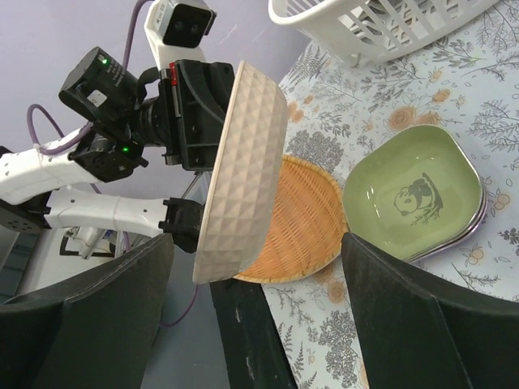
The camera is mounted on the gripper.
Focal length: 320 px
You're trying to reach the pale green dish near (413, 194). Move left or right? right
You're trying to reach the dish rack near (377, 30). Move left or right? right
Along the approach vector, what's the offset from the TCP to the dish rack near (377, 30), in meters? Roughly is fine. 0.38 m
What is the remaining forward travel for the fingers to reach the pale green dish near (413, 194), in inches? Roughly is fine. 6 in
